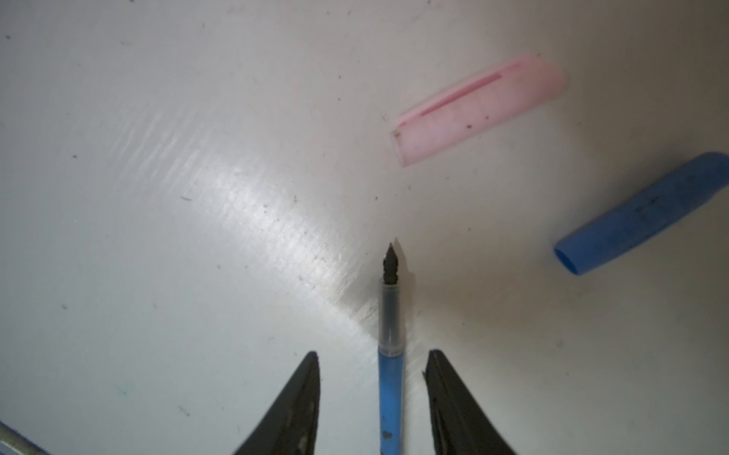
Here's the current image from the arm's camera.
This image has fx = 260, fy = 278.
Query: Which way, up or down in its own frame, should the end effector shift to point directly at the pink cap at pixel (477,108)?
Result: up
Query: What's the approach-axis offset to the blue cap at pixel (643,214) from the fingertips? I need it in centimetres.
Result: 2 centimetres
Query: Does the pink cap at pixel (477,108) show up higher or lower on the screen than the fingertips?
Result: higher
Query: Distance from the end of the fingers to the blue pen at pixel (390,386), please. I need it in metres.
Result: 0.03 metres
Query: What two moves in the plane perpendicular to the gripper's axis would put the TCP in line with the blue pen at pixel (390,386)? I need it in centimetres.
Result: right: 1 centimetre, down: 3 centimetres
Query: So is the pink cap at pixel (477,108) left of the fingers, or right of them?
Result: right
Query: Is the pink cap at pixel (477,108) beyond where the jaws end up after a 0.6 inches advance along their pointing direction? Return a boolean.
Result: true
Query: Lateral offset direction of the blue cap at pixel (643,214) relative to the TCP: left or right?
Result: right
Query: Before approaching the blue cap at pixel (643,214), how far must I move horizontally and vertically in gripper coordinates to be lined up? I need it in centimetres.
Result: right: 10 centimetres, up: 5 centimetres
